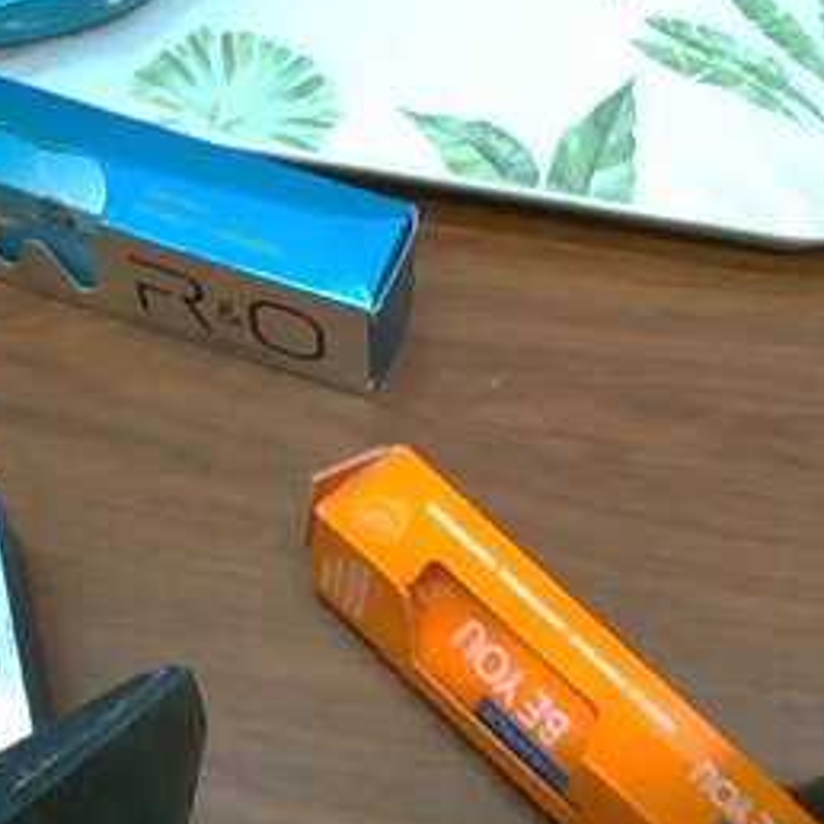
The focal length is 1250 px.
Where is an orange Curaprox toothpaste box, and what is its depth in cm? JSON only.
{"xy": [665, 800], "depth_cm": 31.0}
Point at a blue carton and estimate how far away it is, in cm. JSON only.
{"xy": [273, 263], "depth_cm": 35.4}
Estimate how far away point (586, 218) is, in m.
0.44
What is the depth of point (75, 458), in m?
0.37
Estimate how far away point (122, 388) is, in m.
0.38
